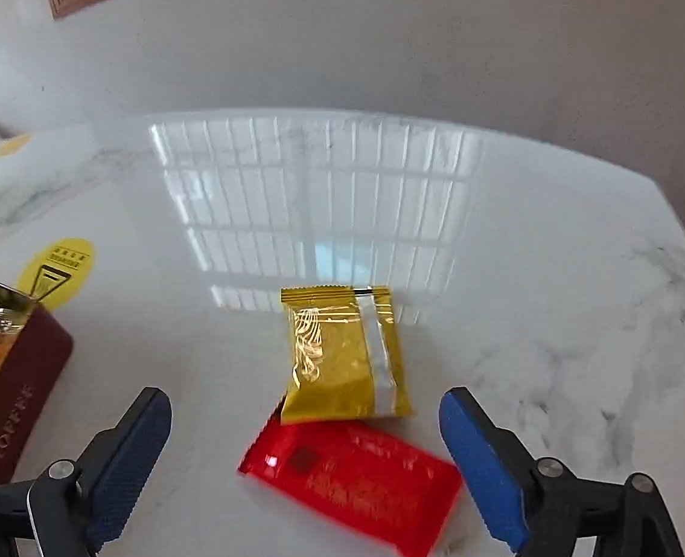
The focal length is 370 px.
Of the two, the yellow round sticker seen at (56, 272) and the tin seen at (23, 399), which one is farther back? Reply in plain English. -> Looks like the yellow round sticker.
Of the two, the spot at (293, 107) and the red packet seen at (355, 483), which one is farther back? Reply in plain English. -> Looks like the spot at (293, 107).
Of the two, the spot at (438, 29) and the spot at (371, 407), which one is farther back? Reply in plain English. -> Looks like the spot at (438, 29).
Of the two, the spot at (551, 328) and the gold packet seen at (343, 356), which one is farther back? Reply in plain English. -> Looks like the spot at (551, 328).
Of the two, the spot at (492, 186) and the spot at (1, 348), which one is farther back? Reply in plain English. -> Looks like the spot at (492, 186).
